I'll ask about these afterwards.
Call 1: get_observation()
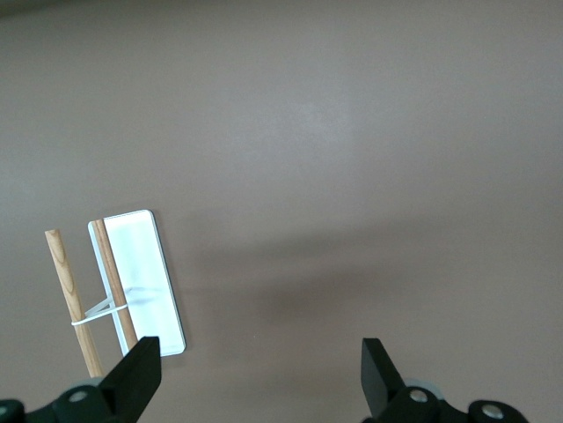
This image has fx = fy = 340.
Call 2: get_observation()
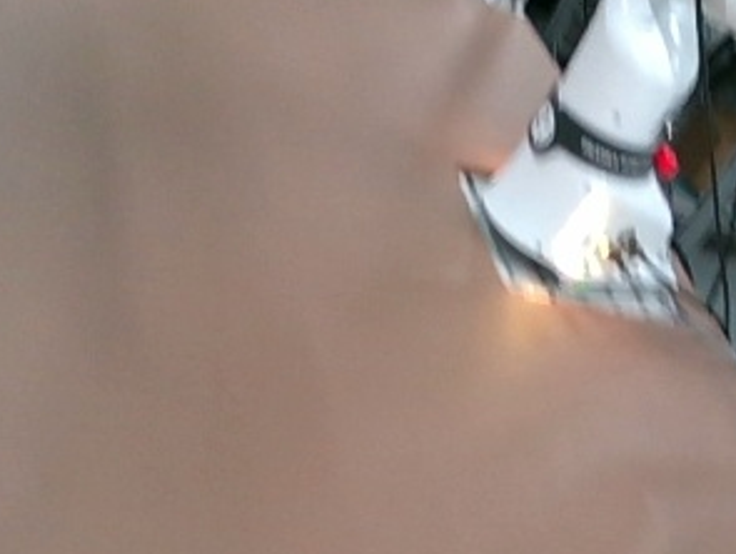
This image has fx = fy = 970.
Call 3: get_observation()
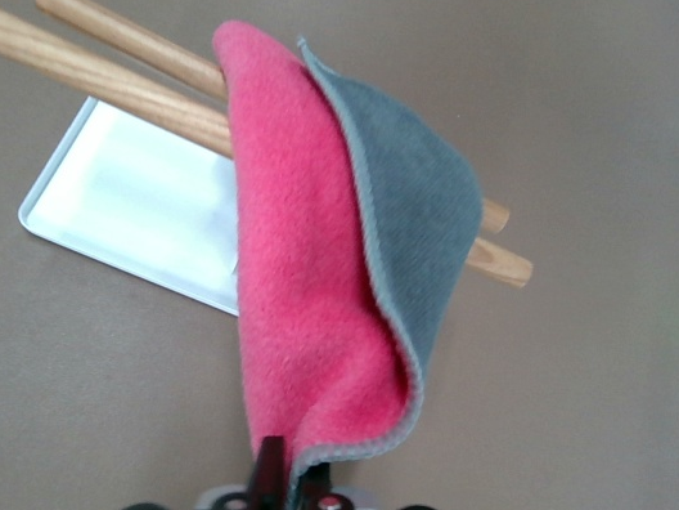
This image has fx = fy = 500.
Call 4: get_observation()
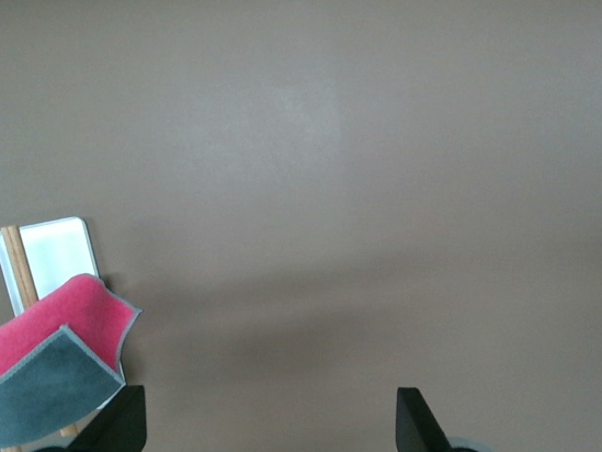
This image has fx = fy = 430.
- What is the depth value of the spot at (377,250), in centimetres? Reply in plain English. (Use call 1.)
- Around 51.2 centimetres.
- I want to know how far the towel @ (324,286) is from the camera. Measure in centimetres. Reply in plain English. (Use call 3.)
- It's 15.7 centimetres away.
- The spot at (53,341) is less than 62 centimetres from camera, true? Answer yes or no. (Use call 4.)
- Yes.
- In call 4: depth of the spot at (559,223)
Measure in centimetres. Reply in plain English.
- Roughly 53.6 centimetres.
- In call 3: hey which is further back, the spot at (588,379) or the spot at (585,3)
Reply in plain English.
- The spot at (585,3), by depth.
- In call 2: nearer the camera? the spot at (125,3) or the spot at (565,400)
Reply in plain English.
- The spot at (565,400).
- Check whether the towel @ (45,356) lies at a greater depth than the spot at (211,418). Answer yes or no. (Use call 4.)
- No.
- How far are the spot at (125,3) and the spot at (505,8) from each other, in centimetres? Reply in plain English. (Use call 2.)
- Around 73.9 centimetres.
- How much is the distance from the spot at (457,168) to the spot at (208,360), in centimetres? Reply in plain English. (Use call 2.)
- 47.6 centimetres or so.
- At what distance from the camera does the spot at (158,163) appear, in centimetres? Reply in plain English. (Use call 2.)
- 86.4 centimetres, roughly.
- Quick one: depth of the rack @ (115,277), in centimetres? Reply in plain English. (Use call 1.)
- Around 44.0 centimetres.
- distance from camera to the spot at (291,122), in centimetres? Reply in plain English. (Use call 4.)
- Roughly 50.6 centimetres.
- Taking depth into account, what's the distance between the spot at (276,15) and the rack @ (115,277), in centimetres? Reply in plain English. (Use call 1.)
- About 41.8 centimetres apart.
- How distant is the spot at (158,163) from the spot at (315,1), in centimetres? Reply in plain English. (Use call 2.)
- They're about 51.8 centimetres apart.
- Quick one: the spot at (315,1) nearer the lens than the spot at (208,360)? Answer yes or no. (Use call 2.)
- No.
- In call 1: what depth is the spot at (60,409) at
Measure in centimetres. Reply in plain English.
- Maybe 9.8 centimetres.
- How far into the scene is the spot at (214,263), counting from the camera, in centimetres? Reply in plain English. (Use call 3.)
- It's 30.3 centimetres away.
